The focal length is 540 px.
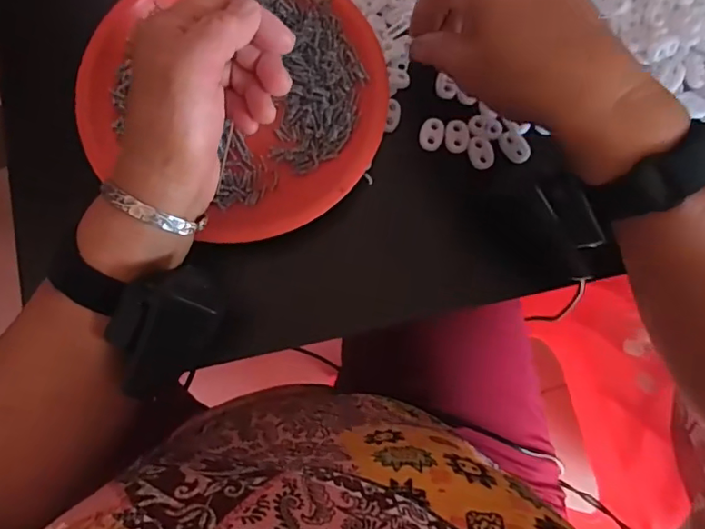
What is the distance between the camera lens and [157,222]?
9.56 inches

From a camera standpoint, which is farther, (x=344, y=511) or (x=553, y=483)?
(x=553, y=483)

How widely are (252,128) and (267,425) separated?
187 mm

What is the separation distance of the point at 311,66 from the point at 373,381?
0.876 ft

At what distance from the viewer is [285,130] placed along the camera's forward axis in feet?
1.162

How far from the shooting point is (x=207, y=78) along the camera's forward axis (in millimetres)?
229

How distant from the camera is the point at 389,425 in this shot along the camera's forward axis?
329 mm

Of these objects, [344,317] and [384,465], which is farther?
[344,317]

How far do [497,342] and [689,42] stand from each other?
0.805ft

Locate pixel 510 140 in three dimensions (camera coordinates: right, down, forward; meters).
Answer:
(0.101, -0.083, 0.373)

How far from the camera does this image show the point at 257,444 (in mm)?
326

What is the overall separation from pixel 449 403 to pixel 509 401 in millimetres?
45

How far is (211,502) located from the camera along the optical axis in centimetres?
24.1

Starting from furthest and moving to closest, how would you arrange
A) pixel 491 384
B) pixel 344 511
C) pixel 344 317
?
pixel 491 384
pixel 344 317
pixel 344 511

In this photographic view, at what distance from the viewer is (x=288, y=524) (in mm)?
233

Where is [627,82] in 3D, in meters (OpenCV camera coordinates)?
(0.127, -0.088, 0.274)

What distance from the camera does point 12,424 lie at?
0.264m

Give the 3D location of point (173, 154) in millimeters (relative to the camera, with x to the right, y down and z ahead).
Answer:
(-82, -50, 234)

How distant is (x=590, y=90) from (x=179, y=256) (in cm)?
22.1

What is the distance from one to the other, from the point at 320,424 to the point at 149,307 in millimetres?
145

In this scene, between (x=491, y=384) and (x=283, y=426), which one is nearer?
(x=283, y=426)

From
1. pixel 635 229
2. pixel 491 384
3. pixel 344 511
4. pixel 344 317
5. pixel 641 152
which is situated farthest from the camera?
pixel 491 384

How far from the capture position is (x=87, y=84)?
0.324m
